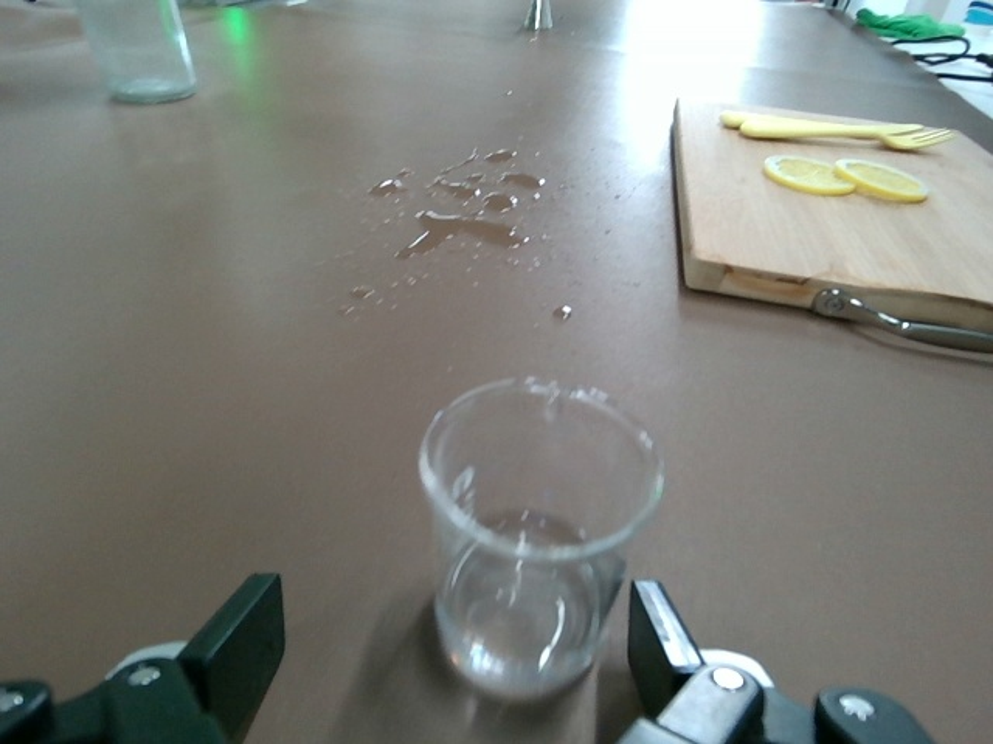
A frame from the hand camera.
Q: Please give distance of the wooden cutting board at x=767, y=241 from the cup at x=543, y=479. Tell me briefly.
A: It comes to 193 millimeters.
Q: Ignore everything else; how wide is the cup at x=543, y=479? Tell me briefly.
A: Close to 59 millimeters.
Q: From where this photo was taken, how far away is the cup at x=543, y=479? Tell me briefly.
A: Depth: 195 millimeters.
